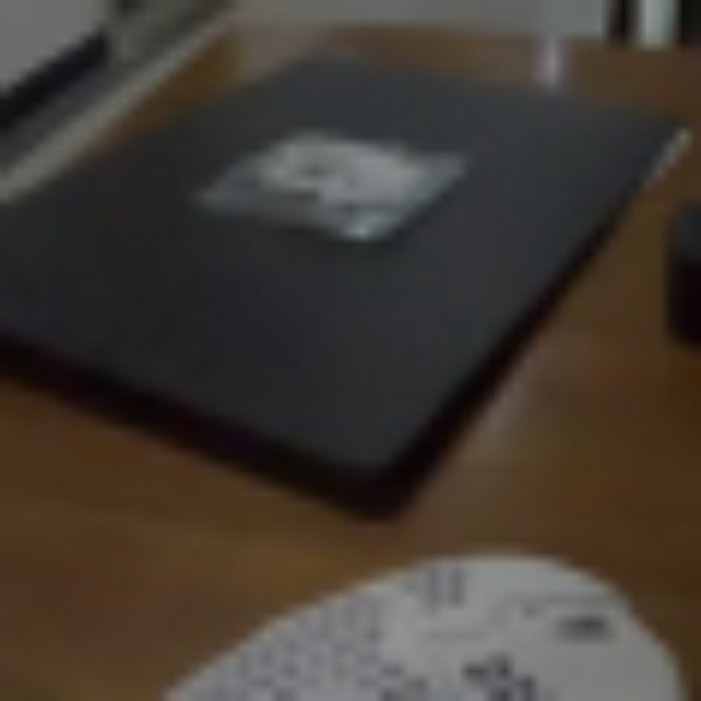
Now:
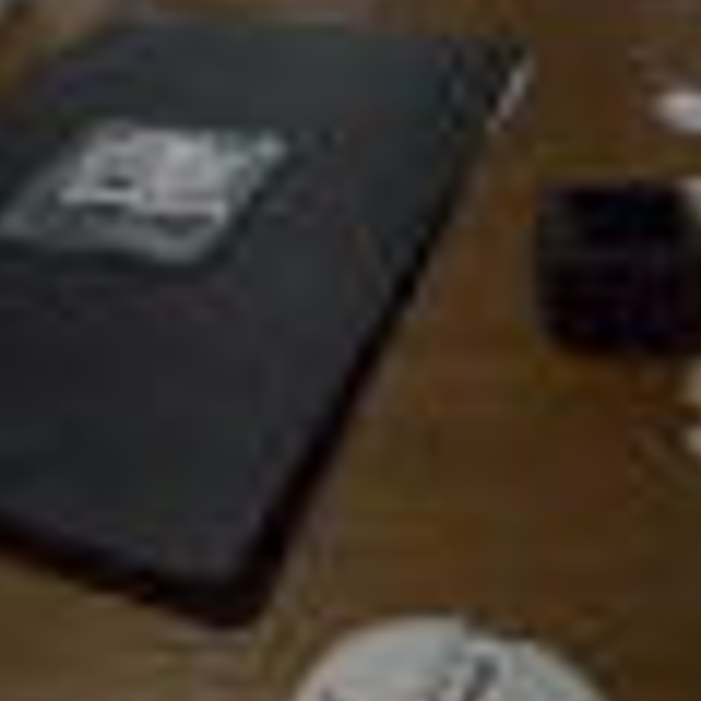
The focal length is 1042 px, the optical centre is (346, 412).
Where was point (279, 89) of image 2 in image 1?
[464, 126]
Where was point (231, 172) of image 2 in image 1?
[415, 181]
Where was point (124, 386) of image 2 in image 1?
[298, 318]
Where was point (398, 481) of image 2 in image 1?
[524, 422]
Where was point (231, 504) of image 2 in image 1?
[378, 409]
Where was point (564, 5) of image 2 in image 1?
out of view
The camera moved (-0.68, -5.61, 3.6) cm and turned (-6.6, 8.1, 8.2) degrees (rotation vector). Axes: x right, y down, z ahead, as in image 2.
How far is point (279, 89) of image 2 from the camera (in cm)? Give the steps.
Match in image 1: (464, 126)
Lens distortion: too large to triangulate
Depth ≈ 42.9 cm
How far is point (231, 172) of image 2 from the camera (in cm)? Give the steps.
Match in image 1: (415, 181)
Lens distortion: small
Without the rotation = (415, 181) rotated by (6.6, -8.1, -8.2) degrees = (224, 53)
Shift in y = 53 - 172 = -119 px
Pixels from centre = 53 - 412 = -359 px
Depth = (focal length × move down - pixels from centre × move ahead) / shift = (1042 × (-5.61) - (-359) × 3.6) / (-119) = (-5845.62 - (-1292.4)) / (-119) = -4553.22 / (-119) = 38.3 cm
